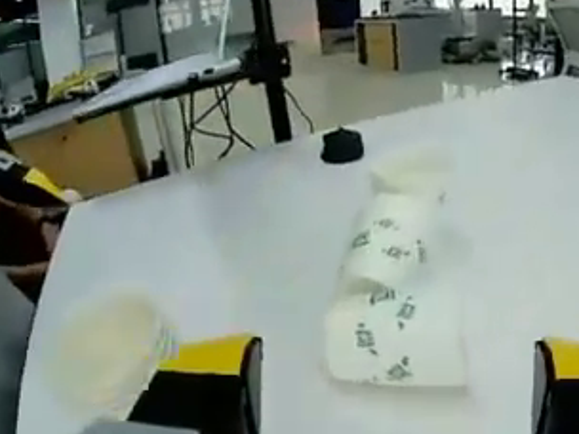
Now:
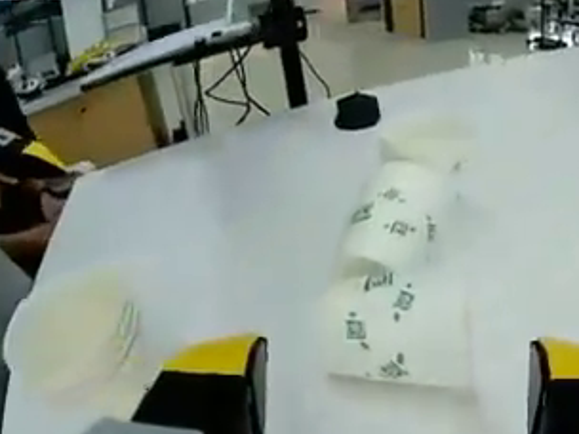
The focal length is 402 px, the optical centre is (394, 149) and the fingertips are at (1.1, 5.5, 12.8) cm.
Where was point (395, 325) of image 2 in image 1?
[400, 333]
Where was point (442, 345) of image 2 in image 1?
[442, 350]
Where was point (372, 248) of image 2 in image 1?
[373, 270]
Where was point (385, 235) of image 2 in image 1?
[383, 258]
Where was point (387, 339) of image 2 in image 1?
[393, 345]
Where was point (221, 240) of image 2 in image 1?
[223, 267]
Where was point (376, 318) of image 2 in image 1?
[382, 328]
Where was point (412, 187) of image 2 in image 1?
[403, 216]
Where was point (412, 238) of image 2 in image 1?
[406, 261]
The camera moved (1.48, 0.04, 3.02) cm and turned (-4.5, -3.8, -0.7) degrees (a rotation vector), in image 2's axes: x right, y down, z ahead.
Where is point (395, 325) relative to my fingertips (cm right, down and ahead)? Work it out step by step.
In image 1: (400, 333)
Lens distortion: significant, but it mostly cancels in the depth
Without the rotation = (400, 333) rotated by (4.5, 3.8, 0.7) degrees = (424, 297)
Parallax in x = 424 − 395 = 29 px
Pixels from centre = 424 − 394 = 30 px
Depth = (focal length × move right − pixels from centre × move ahead) ÷ parallax = (402 × 1.48 − 30 × 3.02) ÷ 29 = (594.96 − 90.6) ÷ 29 = 504.36 ÷ 29 = 17.4 cm
Right of the camera ≈ 0.1 cm
Down from the camera ≈ 8.2 cm
Offset = (right, down, depth) − fingertips = (0.1, 8.2, 17.4) − (1.1, 5.5, 12.8) = (-1.0, 2.7, 4.6) cm
Between the fingers? no
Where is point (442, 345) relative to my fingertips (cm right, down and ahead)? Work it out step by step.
In image 1: (442, 350)
Lens distortion: significant, but it mostly cancels in the depth
Without the rotation = (442, 350) rotated by (4.5, 3.8, 0.7) degrees = (465, 314)
Parallax in y = 314 − 345 = -31 px
Pixels from centre = 314 − 149 = 165 px
Depth = (focal length × move down − pixels from centre × move ahead) ÷ parallax = (402 × 0.04 − 165 × 3.02) ÷ (-31) = (16.08 − 498.3) ÷ (-31) = -482.22 ÷ (-31) = 15.6 cm
Right of the camera ≈ 2.0 cm
Down from the camera ≈ 8.4 cm
Offset = (right, down, depth) − fingertips = (2.0, 8.4, 15.6) − (1.1, 5.5, 12.8) = (0.9, 2.9, 2.8) cm
Between the fingers? no
